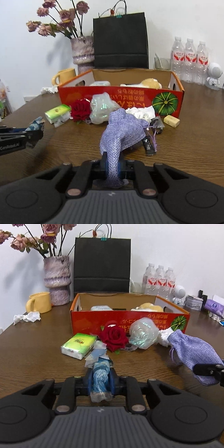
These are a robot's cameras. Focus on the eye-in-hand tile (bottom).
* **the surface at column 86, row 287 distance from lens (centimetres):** 55.4
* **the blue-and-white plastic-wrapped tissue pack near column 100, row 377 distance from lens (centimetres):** 12.2
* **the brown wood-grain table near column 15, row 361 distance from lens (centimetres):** 21.9
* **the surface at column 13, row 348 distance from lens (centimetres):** 25.9
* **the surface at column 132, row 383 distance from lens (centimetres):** 9.2
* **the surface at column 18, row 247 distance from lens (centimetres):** 30.4
